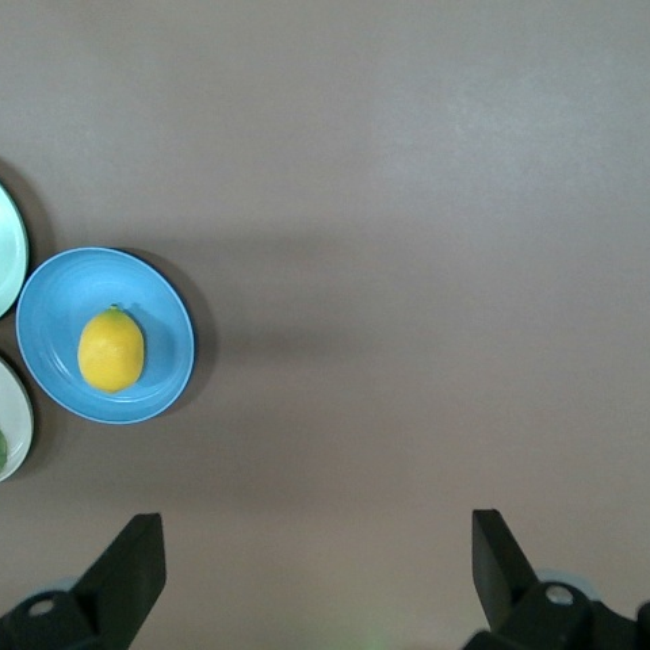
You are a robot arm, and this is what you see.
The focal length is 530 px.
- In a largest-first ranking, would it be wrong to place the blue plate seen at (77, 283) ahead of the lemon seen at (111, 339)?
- No.
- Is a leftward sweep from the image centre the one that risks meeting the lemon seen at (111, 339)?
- Yes.
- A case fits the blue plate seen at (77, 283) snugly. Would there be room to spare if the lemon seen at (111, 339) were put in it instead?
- Yes.
